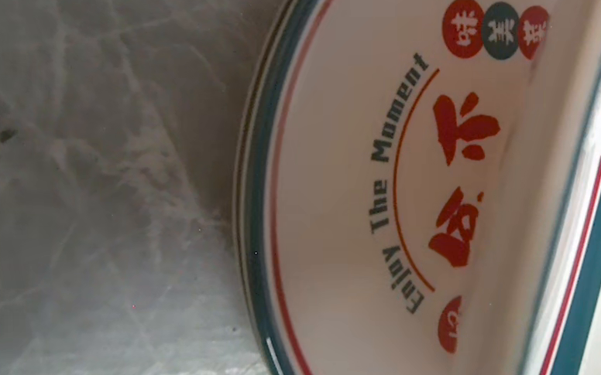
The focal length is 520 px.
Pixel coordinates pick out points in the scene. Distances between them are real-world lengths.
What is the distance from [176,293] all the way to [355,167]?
55 millimetres

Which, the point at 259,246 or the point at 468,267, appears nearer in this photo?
the point at 259,246

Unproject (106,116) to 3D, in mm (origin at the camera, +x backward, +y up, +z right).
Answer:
(-142, 17, -44)

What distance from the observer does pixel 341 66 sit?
0.135 m

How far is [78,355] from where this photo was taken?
15.1 centimetres

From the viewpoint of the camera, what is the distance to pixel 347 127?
0.468 ft

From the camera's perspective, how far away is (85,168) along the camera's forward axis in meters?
0.143

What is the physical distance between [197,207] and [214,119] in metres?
0.022

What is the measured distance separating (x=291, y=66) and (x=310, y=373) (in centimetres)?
7.1

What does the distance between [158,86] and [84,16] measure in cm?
2.1

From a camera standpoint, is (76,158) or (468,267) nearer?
(76,158)

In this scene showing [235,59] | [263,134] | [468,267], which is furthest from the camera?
[468,267]

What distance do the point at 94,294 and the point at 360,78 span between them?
8.1 cm

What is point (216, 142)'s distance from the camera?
15.2 cm

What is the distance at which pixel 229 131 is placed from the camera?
0.500ft

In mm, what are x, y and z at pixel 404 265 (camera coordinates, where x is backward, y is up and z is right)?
(-161, -22, 32)

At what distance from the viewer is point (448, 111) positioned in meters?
0.159

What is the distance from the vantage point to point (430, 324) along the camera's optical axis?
167 millimetres

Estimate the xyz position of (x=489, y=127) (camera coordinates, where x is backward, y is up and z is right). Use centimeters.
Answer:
(-16.7, 1.8, 6.3)

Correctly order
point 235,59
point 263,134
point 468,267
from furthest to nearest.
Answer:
point 468,267 > point 235,59 > point 263,134

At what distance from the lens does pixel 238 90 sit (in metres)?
0.151

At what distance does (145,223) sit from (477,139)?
3.87 inches
